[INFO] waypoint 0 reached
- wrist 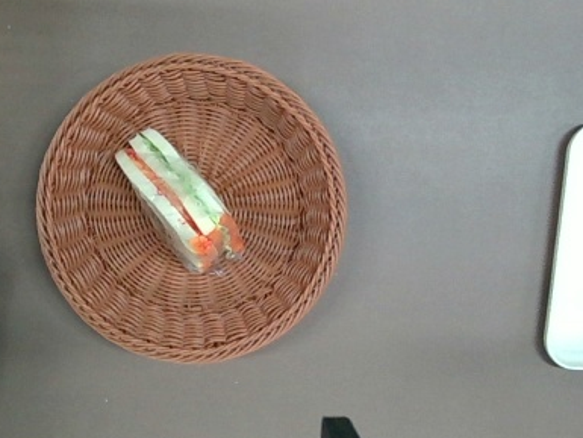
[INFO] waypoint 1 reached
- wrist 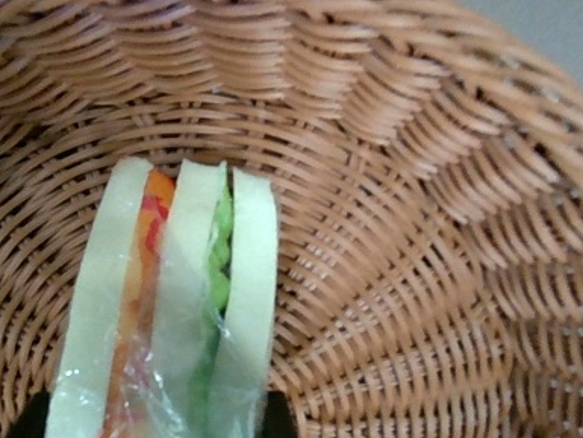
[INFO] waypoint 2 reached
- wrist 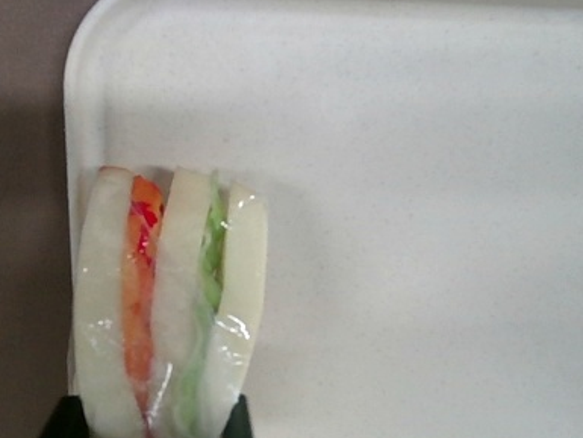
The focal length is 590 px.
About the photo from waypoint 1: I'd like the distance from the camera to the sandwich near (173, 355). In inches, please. Somewhere near 5.4in.
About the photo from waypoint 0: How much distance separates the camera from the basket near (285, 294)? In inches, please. I'd say 23.0in.
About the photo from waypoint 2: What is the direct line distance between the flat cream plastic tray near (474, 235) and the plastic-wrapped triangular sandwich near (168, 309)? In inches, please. Just about 4.7in.
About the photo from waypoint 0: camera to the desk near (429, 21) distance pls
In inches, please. Roughly 24.3in from the viewpoint.
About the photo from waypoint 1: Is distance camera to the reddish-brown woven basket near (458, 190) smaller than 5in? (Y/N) N
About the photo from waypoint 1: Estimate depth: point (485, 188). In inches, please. The camera is 6.8in from point (485, 188).
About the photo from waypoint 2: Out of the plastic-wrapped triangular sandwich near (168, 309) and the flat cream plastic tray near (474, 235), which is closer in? It looks like the plastic-wrapped triangular sandwich is nearer.
